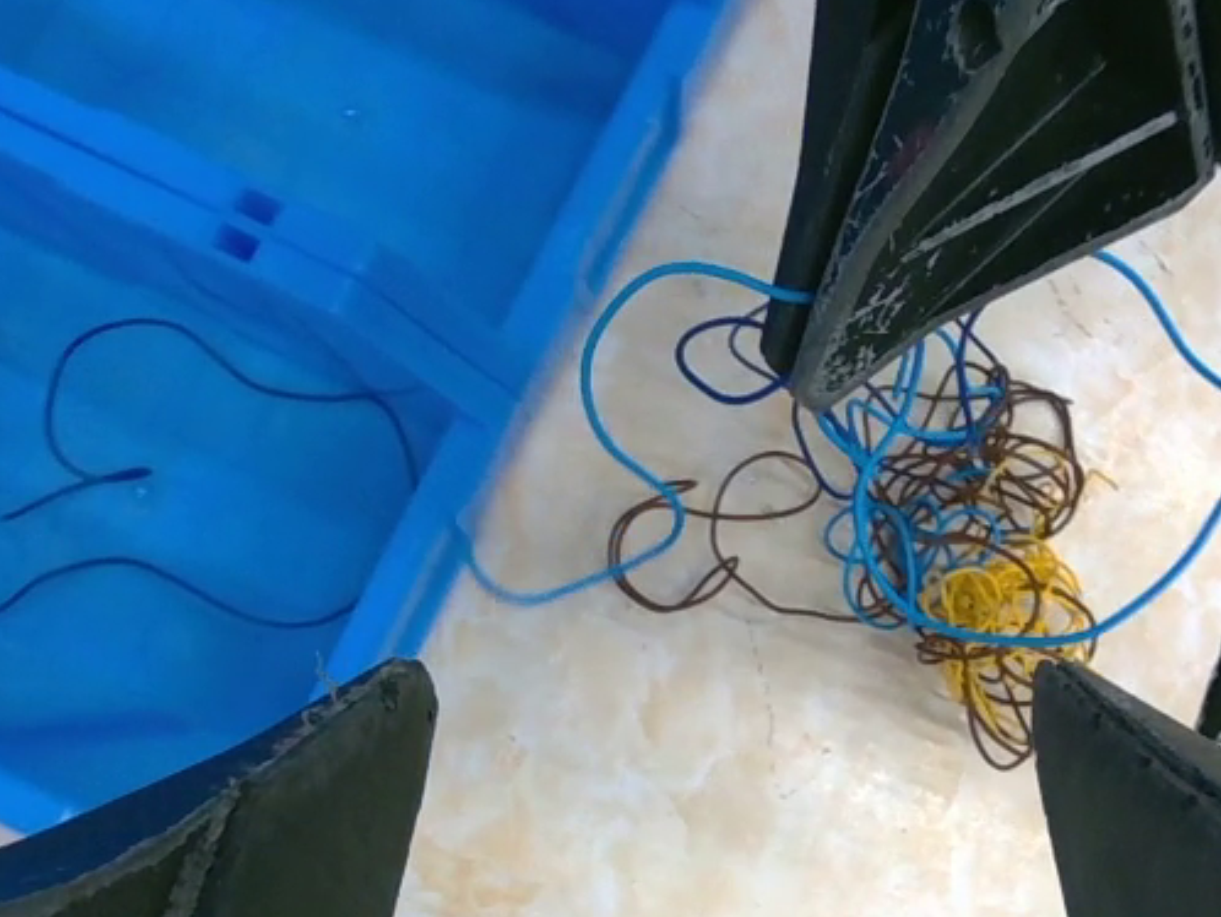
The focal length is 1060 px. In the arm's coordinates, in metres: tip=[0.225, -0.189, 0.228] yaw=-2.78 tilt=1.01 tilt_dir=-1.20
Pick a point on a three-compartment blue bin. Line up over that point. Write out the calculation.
Three-compartment blue bin: at (150, 234)
Spot straight below the gripper: (742, 698)
Error right in the picture ≈ -0.148 m
Error up in the picture ≈ 0.115 m
Picture right, in the arm's axes = (cos(yaw), sin(yaw)) = (cos(-2.78), sin(-2.78)) = (-0.935, -0.354)
Picture up, in the arm's axes = (-sin(yaw), cos(yaw)) = (0.354, -0.935)
Move = error right × picture right + error up × picture up = -0.148 × (-0.935, -0.354) + 0.115 × (0.354, -0.935) = (0.179, -0.055) m
Target = tip + move = (0.225, -0.189) + (0.179, -0.055) = (0.404, -0.244) m
Length of the move = √(0.179² + (-0.055)²) = 0.187 m
Lined up before moving (within 0.02 m)? 0.187 ≥ 0.02, so no
